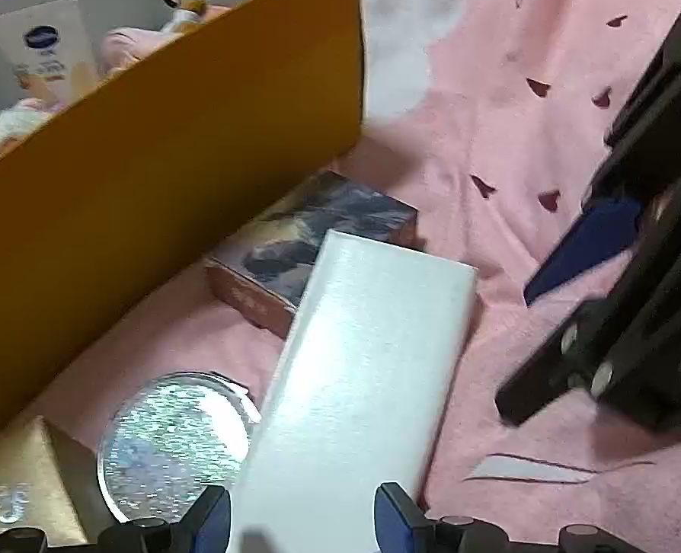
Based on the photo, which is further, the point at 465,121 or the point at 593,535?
the point at 465,121

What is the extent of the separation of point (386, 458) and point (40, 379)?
0.161 metres

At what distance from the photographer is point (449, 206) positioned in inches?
11.15

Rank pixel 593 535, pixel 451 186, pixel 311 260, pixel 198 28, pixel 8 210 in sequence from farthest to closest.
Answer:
pixel 451 186 → pixel 311 260 → pixel 198 28 → pixel 8 210 → pixel 593 535

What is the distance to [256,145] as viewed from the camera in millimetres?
260

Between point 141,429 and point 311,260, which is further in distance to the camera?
point 311,260

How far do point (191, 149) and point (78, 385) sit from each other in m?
0.115

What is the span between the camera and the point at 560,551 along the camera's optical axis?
84mm

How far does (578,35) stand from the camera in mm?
261

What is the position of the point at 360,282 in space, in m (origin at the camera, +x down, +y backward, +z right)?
(0.002, -0.203, 0.007)

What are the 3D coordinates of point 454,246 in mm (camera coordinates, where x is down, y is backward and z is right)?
(-15, -262, 53)

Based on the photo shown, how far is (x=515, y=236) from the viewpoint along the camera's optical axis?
243 millimetres

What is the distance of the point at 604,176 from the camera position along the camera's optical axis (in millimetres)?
161

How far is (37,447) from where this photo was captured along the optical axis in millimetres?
180

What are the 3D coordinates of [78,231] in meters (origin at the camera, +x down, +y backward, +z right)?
(-0.020, -0.206, -0.102)

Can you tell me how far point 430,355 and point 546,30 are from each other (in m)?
0.214

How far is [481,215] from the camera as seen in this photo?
10.17 inches

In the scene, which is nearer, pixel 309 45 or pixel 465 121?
pixel 309 45

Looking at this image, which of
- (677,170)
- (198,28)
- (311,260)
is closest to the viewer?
(677,170)

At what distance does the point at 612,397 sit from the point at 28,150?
0.186 meters

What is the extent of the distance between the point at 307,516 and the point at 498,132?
0.212 metres

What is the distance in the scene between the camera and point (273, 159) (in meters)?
0.274

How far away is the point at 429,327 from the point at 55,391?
0.168 m
